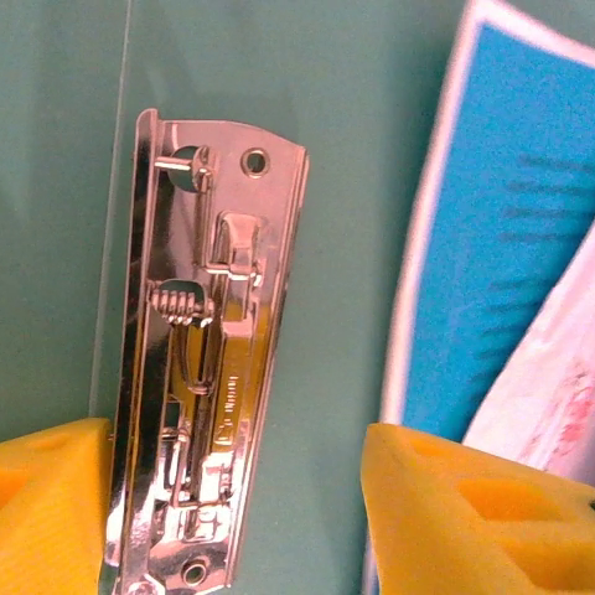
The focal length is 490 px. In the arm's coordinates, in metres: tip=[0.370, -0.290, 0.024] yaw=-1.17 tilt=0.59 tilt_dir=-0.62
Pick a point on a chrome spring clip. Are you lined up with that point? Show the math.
Chrome spring clip: pixel (215, 322)
Spot straight below the gripper: (241, 446)
Offset right in the picture ≈ -0.006 m
Offset up in the picture ≈ 0.026 m
Picture right, in the arm's axes = (cos(yaw), sin(yaw)) = (cos(-1.17), sin(-1.17)) = (0.390, -0.921)
Picture up, in the arm's axes = (-sin(yaw), cos(yaw)) = (0.921, 0.390)
Move = offset right × picture right + offset up × picture up = -0.006 × (0.390, -0.921) + 0.026 × (0.921, 0.390) = (0.022, 0.016) m
Target = tip + move = (0.370, -0.290) + (0.022, 0.016) = (0.392, -0.274) m
Length of the move = √(0.022² + 0.016²) = 0.027 m
Lined up (within 0.02 m)? 0.027 ≥ 0.02, so no
